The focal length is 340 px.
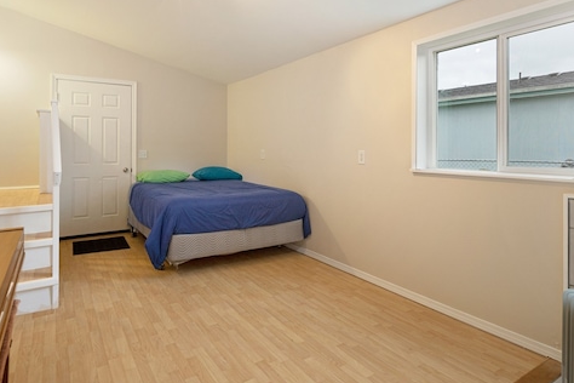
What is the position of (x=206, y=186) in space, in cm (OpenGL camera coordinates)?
(-104, 8, -415)

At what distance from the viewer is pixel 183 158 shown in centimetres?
490

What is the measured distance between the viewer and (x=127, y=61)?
4299mm

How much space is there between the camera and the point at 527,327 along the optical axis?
86.2 inches

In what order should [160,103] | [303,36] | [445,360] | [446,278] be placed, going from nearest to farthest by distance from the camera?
[445,360], [446,278], [303,36], [160,103]

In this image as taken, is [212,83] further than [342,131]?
Yes

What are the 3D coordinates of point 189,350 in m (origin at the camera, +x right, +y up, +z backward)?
(-0.57, -0.90, -1.91)

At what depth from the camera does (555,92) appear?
7.06 ft

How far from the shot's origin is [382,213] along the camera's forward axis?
2.96 metres

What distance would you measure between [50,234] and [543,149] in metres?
3.46

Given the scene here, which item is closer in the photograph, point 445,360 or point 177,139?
point 445,360

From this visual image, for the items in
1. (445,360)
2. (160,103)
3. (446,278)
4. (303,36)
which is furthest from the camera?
(160,103)

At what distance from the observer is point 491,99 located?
7.99ft

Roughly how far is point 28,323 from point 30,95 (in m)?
2.93

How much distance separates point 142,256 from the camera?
11.5ft

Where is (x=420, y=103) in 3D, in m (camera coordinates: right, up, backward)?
(1.00, 0.68, -2.66)

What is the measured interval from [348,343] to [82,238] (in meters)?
3.59

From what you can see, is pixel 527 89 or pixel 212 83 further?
pixel 212 83

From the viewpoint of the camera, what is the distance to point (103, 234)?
4.29 meters

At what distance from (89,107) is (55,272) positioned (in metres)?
2.61

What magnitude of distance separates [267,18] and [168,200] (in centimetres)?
186

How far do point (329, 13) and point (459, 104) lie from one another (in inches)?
47.8

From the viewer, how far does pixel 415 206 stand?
107 inches
